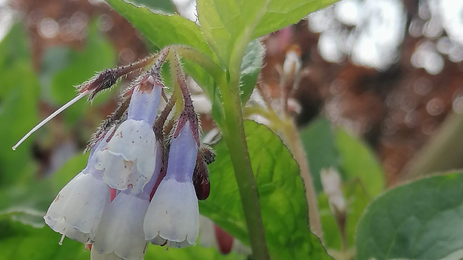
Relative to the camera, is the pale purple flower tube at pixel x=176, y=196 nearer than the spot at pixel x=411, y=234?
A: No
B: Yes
B
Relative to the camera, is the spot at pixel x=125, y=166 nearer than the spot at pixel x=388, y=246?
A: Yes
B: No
A
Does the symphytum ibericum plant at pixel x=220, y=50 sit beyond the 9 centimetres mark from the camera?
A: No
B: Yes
B
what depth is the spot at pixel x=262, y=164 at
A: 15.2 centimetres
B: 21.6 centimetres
A
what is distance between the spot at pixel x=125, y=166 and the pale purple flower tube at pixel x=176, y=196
0.7 centimetres
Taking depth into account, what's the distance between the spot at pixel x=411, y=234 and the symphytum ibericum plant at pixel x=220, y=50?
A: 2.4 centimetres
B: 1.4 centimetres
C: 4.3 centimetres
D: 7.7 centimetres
C
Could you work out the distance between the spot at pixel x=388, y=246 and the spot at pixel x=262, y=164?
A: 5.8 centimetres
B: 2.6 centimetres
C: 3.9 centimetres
B
